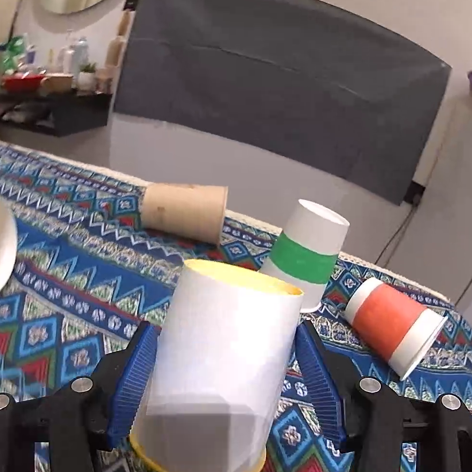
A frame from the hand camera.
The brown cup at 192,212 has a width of 6 cm.
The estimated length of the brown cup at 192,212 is 9 cm.
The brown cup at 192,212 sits 30 cm from the camera.
